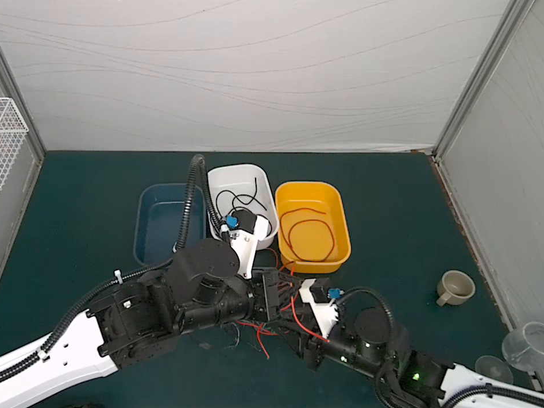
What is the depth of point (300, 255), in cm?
100.6
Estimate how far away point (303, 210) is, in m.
1.10
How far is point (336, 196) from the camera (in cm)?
105.9
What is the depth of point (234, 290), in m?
0.46
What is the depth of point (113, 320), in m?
0.46
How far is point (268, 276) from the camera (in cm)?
53.4
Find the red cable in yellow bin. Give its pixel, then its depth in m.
(288, 235), 1.050 m
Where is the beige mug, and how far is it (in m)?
(454, 287), 0.955 m
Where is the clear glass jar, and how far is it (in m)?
(519, 351), 0.722 m
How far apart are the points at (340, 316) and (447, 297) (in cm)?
36.9
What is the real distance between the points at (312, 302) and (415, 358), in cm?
17.3
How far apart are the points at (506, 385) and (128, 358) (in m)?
0.49
